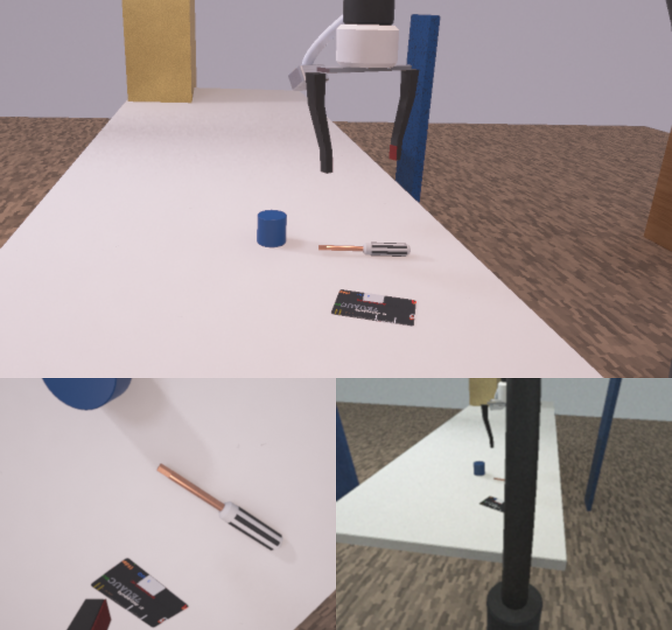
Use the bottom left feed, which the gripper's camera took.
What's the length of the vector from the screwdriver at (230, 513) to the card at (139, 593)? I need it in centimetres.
13.3 centimetres
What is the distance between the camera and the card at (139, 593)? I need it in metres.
0.281 metres
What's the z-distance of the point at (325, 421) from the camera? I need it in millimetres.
184 millimetres
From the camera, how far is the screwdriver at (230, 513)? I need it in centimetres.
20.9 centimetres
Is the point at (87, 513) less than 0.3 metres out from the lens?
Yes
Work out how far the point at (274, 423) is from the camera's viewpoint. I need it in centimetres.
19.0 centimetres
